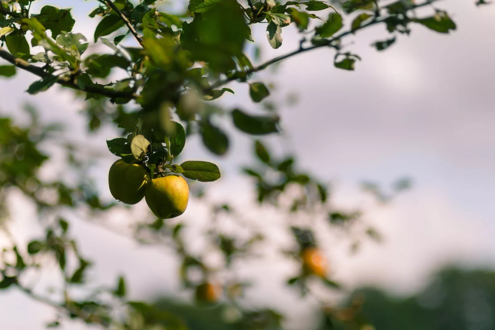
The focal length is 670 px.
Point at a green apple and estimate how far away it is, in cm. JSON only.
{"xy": [128, 181], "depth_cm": 96.0}
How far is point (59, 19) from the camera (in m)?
1.036
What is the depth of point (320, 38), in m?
1.132
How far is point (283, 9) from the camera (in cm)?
97.7
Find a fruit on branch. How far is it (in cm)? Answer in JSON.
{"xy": [167, 196], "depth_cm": 96.8}
